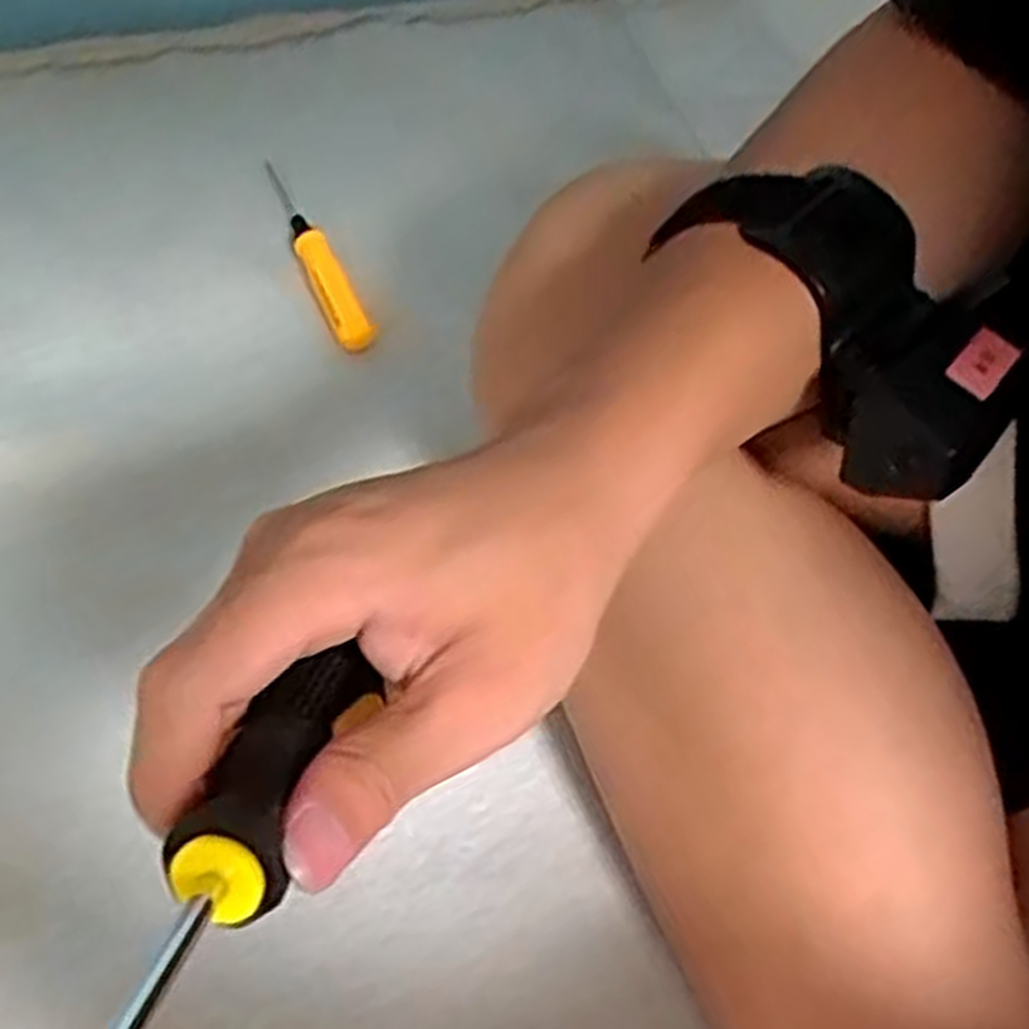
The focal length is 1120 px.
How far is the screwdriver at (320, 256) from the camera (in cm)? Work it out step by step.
Edges: (264, 162), (366, 349)
Physical size across the line of sight ~ 10.0 cm
Size in the image = sqrt((366 - 264)**2 + (349 - 162)**2) = 213 px
Depth = focal length * physical size / size in the image = 1120 * 10.0 / 213 = 52.6 cm
